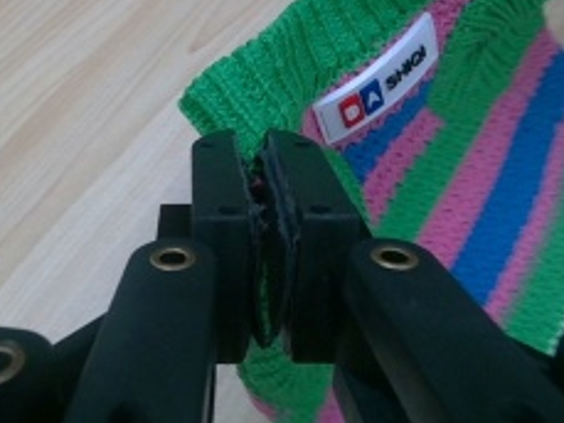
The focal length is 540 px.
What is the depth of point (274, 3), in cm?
24.1
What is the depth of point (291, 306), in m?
0.080
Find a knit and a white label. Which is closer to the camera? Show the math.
Knit: pixel (550, 173), depth ≈ 17.4 cm
White label: pixel (363, 99), depth ≈ 12.7 cm
Depths: 12.7 < 17.4
Closer: white label
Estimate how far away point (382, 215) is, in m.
0.172
